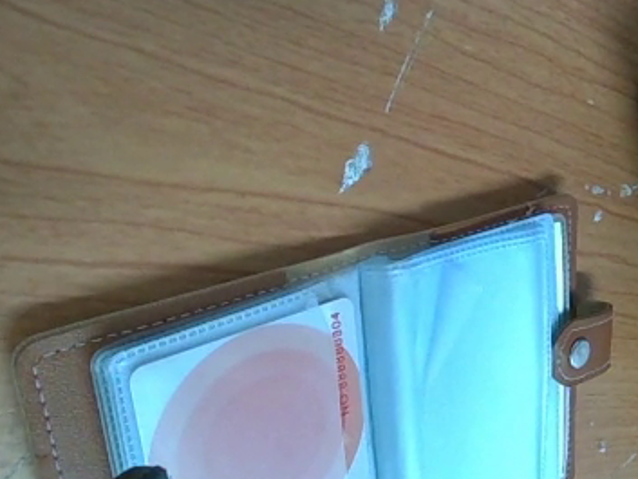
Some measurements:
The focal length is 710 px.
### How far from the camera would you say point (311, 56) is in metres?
0.165 m.

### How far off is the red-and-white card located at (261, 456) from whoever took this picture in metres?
0.160 m.

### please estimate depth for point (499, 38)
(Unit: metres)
0.194 m.

